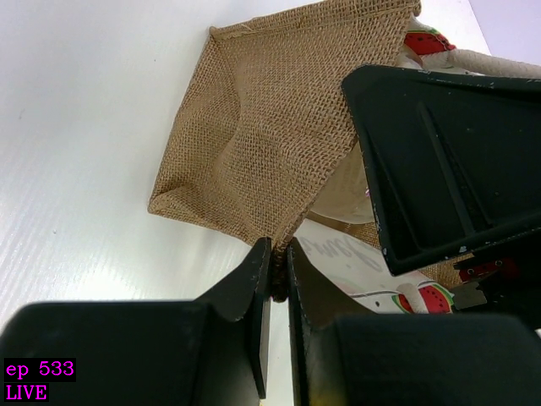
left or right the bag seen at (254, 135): left
